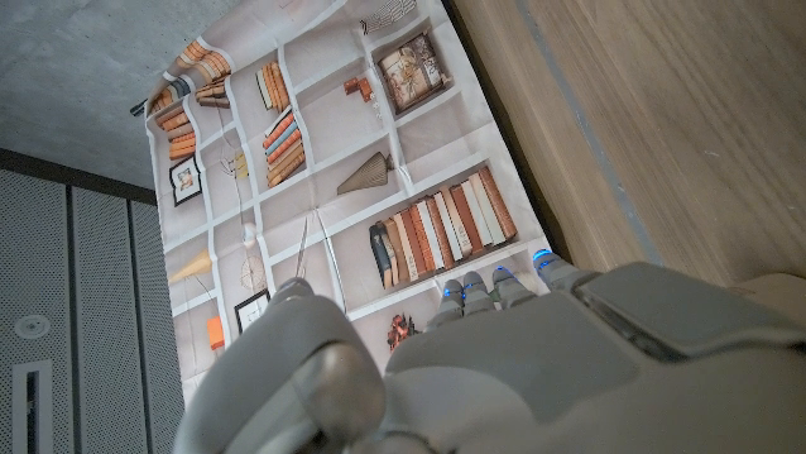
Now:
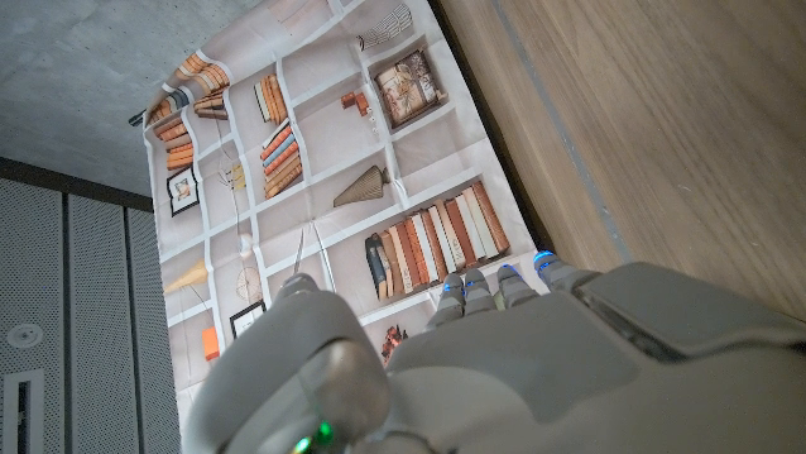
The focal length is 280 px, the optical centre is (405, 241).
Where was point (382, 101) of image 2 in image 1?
[385, 86]
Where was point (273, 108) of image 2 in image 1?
[275, 95]
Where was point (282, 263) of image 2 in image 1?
[286, 252]
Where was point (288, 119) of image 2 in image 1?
[290, 106]
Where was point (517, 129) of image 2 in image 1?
[525, 111]
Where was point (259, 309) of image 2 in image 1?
[264, 298]
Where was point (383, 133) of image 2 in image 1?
[387, 119]
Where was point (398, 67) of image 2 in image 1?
[402, 51]
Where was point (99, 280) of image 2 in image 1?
[104, 272]
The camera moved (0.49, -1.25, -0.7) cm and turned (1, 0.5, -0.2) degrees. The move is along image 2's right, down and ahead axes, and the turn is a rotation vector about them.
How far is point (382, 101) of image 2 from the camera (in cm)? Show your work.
Same point in image 1: (385, 86)
Lens distortion: small, but non-square pixels can throw off triangulation
Depth ≈ 61.9 cm
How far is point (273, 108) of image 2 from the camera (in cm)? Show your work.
Same point in image 1: (275, 95)
Lens distortion: small, but non-square pixels can throw off triangulation
Depth ≈ 68.2 cm
